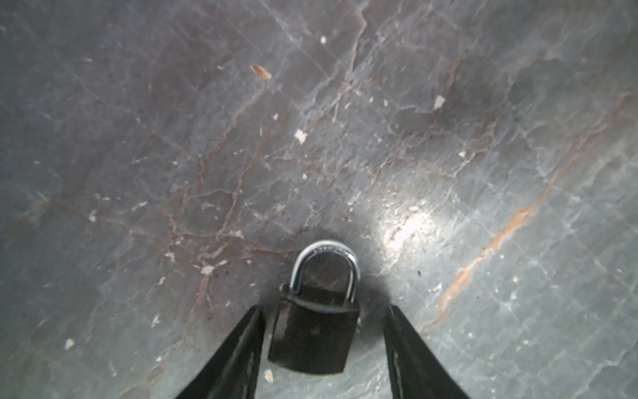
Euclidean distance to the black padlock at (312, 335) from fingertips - 1.0 cm
